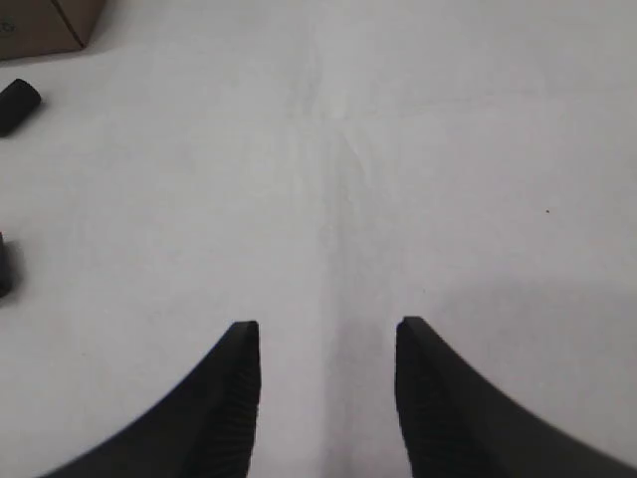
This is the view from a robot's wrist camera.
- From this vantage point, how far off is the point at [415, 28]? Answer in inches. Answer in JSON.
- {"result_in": 12.6}
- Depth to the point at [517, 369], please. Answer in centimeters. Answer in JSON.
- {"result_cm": 18.4}
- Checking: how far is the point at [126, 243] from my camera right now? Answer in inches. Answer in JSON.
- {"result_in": 9.4}
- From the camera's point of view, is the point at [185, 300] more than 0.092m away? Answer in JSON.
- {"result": true}
